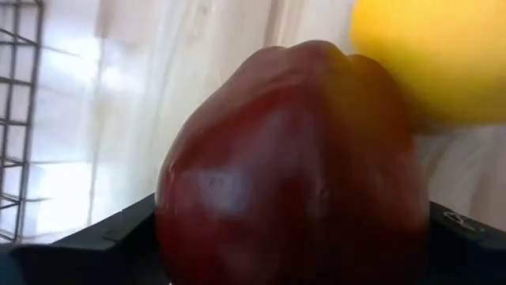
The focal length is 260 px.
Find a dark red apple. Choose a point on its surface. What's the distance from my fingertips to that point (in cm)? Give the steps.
Where the fingertips would meet: at (279, 190), depth ≈ 11.0 cm
Dark red apple: at (292, 165), depth ≈ 5.6 cm
Ahead = object depth − fingertip depth = 5.6 − 11.0 = -5.4 cm
Right of the fingertips ≈ -0.2 cm
Down from the fingertips ≈ -1.5 cm
Distance = √(ahead² + right² + down²) = √((-5.4)² + (-0.2)² + (-1.5)²) = 5.6 cm
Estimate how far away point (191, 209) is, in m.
0.062
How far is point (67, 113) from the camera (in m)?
0.172
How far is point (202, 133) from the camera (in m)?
0.066
